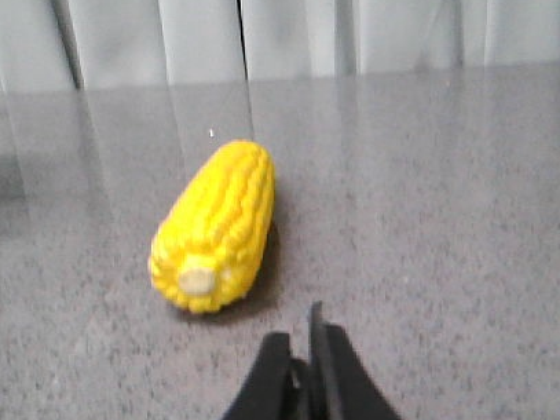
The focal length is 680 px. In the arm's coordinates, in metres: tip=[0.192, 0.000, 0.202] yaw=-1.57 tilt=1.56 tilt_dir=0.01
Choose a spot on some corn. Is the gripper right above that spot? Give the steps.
Corn: at (207, 247)
Where the gripper would land: below the picture
Gap right in the picture ≈ -0.048 m
Gap up in the picture ≈ 0.169 m
Picture right, in the arm's axes = (cos(yaw), sin(yaw)) = (cos(-1.57), sin(-1.57)) = (0.001, -1.000)
Picture up, in the arm's axes = (-sin(yaw), cos(yaw)) = (1.000, 0.001)
Move = gap right * picture right + gap up * picture up = -0.048 * (0.001, -1.000) + 0.169 * (1.000, 0.001) = (0.169, 0.048) m
New position = tip + move = (0.192, 0.000) + (0.169, 0.048) = (0.361, 0.048) m
Length of the move = sqrt(0.169^2 + 0.048^2) = 0.176 m
Lined up (within 0.02 m)? 0.176 >= 0.02, so no
